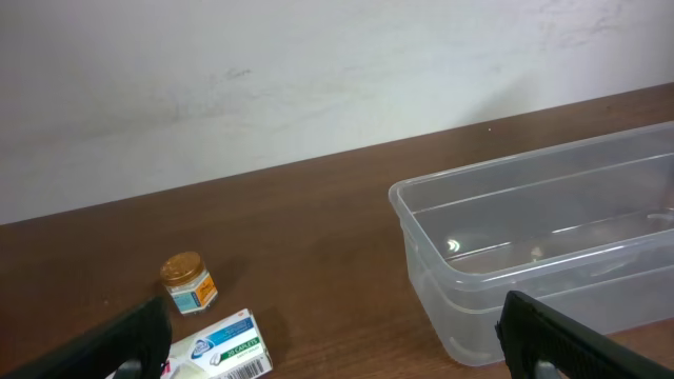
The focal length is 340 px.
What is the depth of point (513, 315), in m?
0.089
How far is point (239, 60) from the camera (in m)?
0.528
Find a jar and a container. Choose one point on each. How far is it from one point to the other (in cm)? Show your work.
Jar: pixel (183, 273), depth ≈ 31.4 cm
Container: pixel (543, 222), depth ≈ 34.8 cm
Offset across the image ≈ 35.6 cm
Depth offset = 34.8 - 31.4 = 3.4 cm
Straight-line distance = sqrt(offset across the image^2 + depth offset^2) = sqrt(35.6^2 + 3.4^2) = 35.8 cm
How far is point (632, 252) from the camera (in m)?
0.204
